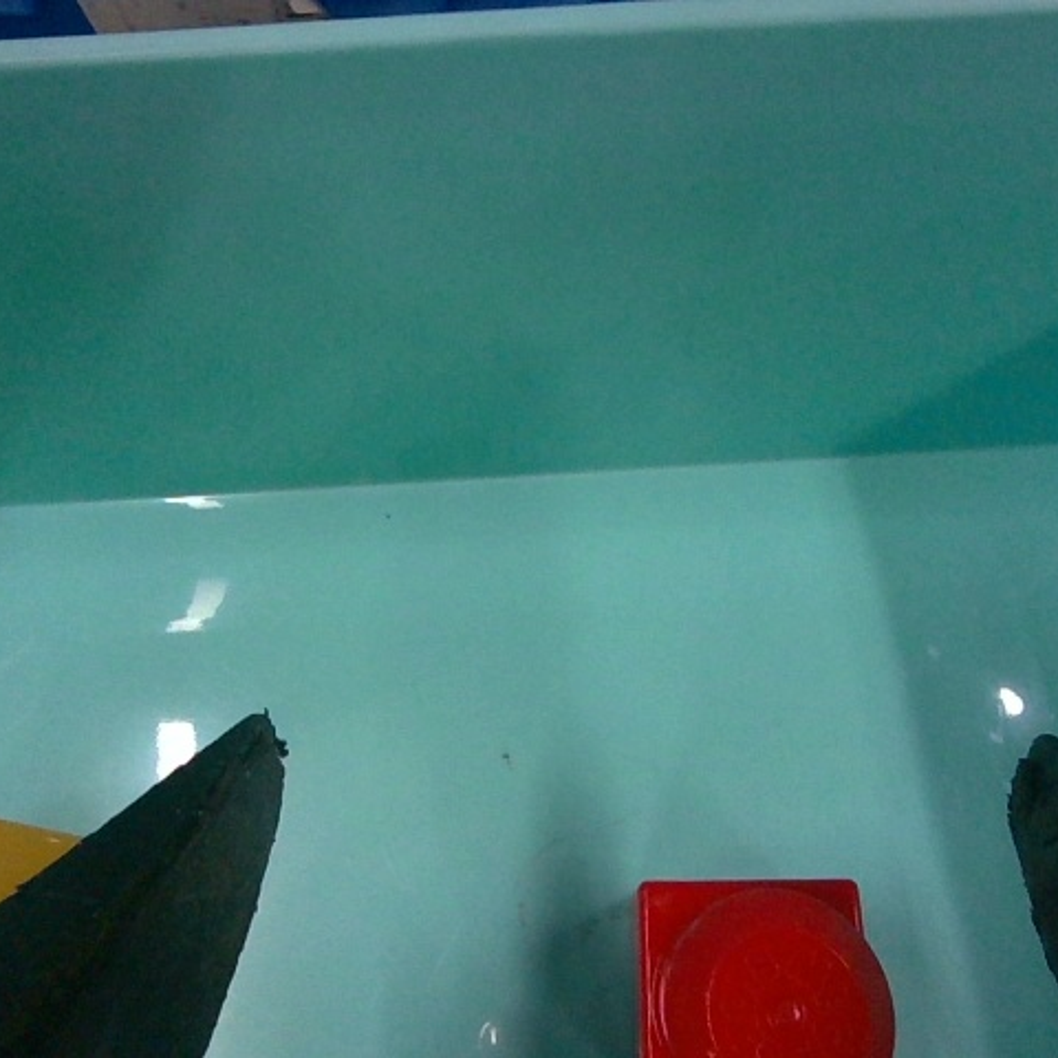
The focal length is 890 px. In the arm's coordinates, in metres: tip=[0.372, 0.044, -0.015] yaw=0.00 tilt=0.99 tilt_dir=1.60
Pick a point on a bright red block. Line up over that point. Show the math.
Bright red block: pixel (763, 975)
Where the gripper would land: (633, 842)
Gap right in the image ≈ 0.012 m
Gap up in the image ≈ -0.023 m
Image right, in the arm's axes = (cos(yaw), sin(yaw)) = (cos(0.00), sin(0.00)) = (1.000, 0.000)
Image up, in the arm's axes = (-sin(yaw), cos(yaw)) = (0.000, 1.000)
Move = gap right · image right + gap up · image up = 0.012 · (1.000, 0.000) + (-0.023) · (0.000, 1.000) = (0.012, -0.023) m
Target = tip + move = (0.372, 0.044) + (0.012, -0.023) = (0.384, 0.021) m
Length of the move = √(0.012² + (-0.023)²) = 0.026 m
Lined up before the move (within 0.02 m)? 0.026 ≥ 0.02, so no
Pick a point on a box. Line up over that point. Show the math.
Box: pixel (512, 331)
Where the gripper would land: (633, 842)
Gap right in the image ≈ -0.021 m
Gap up in the image ≈ 0.076 m
Image right, in the arm's axes = (cos(yaw), sin(yaw)) = (cos(0.00), sin(0.00)) = (1.000, 0.000)
Image up, in the arm's axes = (-sin(yaw), cos(yaw)) = (0.000, 1.000)
Move = gap right · image right + gap up · image up = -0.021 · (1.000, 0.000) + 0.076 · (0.000, 1.000) = (-0.021, 0.076) m
Target = tip + move = (0.372, 0.044) + (-0.021, 0.076) = (0.351, 0.120) m
Length of the move = √((-0.021)² + 0.076²) = 0.079 m
Lined up before the move (within 0.02 m)? 0.079 ≥ 0.02, so no
